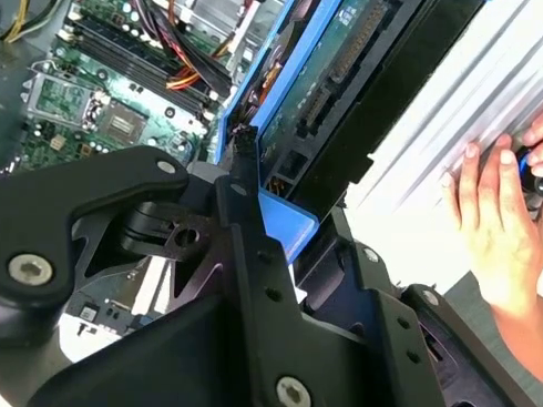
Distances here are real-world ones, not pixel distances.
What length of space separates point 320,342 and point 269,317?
0.01 meters

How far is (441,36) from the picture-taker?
0.11 m

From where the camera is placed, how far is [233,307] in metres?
0.08

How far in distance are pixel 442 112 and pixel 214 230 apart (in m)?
0.42

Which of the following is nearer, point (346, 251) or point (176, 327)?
point (176, 327)

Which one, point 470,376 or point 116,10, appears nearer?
point 470,376

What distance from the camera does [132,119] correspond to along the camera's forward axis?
0.45 meters

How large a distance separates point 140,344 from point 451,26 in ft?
0.33

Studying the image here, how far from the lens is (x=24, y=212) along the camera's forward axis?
0.07 metres

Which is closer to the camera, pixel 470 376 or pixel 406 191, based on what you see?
pixel 470 376

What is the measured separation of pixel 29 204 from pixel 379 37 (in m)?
0.09

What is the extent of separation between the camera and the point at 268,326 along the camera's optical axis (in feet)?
0.24

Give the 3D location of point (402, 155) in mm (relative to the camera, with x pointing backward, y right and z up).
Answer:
(-486, 142, 52)

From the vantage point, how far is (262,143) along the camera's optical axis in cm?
14.9

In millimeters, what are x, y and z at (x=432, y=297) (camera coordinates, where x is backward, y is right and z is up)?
(-118, 43, -25)

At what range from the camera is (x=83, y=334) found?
39.5cm

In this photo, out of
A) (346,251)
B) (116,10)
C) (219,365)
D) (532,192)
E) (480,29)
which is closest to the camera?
(219,365)

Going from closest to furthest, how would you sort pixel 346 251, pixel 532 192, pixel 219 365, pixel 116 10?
pixel 219 365 < pixel 346 251 < pixel 116 10 < pixel 532 192

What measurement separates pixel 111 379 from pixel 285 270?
43 mm

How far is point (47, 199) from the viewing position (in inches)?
3.06

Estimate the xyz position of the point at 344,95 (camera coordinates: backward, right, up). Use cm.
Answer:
(-12.1, 1.9, 2.9)

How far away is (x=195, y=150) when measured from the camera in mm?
450

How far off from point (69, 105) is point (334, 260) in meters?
0.40
